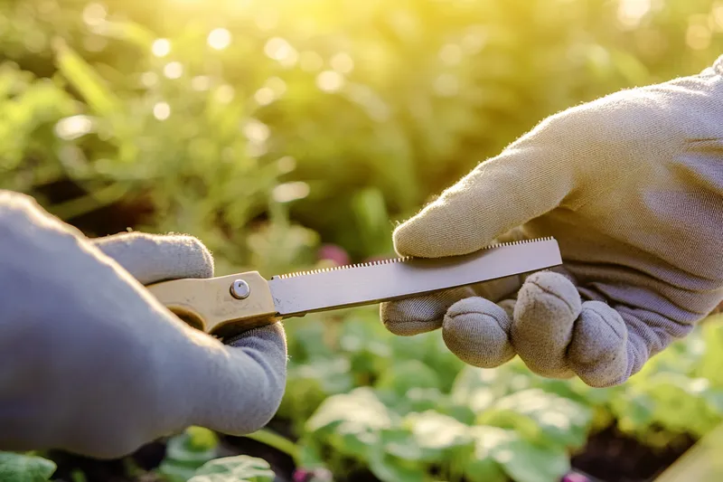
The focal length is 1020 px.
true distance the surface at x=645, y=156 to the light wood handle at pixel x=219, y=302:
19.2 centimetres
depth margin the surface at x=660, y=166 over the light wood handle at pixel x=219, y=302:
6.2 centimetres
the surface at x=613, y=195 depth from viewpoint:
44.6 centimetres
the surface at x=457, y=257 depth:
42.5 centimetres
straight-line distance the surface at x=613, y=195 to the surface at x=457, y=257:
7.7 centimetres
